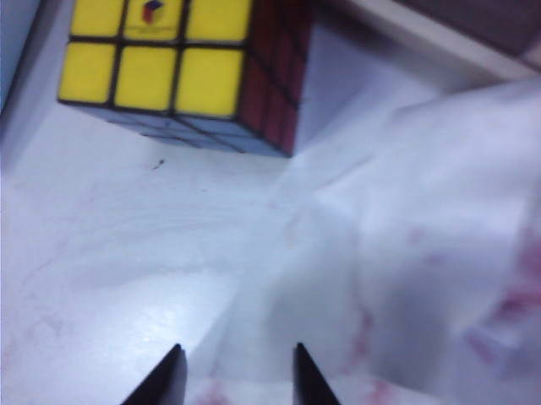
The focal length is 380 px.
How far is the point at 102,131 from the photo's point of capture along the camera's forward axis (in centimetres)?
18.2

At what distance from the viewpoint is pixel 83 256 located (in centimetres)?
17.9

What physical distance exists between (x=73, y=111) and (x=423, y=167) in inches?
6.36

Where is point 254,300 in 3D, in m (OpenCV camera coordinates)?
(-0.008, 0.040, 0.154)

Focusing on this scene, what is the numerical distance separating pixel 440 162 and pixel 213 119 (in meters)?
0.083

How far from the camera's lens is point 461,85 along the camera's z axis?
13.7 centimetres

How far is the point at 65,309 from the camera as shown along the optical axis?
0.589 feet

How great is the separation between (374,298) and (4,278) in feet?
0.583

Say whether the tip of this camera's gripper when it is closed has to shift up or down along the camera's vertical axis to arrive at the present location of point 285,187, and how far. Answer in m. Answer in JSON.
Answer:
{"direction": "up", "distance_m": 0.043}

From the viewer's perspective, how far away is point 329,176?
149mm

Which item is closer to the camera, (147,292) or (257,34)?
(257,34)

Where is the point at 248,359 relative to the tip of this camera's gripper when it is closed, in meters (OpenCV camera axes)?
(-0.002, 0.025, 0.057)

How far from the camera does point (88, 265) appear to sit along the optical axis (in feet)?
0.584

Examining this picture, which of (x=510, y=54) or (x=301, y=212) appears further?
(x=301, y=212)

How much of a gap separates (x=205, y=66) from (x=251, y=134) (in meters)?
0.024

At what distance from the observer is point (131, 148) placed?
17.7cm

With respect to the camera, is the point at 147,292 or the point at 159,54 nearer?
the point at 159,54

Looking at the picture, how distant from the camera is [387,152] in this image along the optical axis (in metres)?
0.143

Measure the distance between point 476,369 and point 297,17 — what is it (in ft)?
0.446

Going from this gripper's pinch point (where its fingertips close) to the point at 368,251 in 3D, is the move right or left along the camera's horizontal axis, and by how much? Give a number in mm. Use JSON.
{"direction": "right", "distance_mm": 43}

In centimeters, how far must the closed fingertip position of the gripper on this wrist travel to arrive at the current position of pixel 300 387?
1.8

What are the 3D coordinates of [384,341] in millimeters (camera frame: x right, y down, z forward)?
(39, 50, 138)

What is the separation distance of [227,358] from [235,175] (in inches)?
2.91

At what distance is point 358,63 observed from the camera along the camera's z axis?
0.149 meters

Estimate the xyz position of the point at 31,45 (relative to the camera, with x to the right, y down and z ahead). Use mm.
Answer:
(-125, -80, 197)
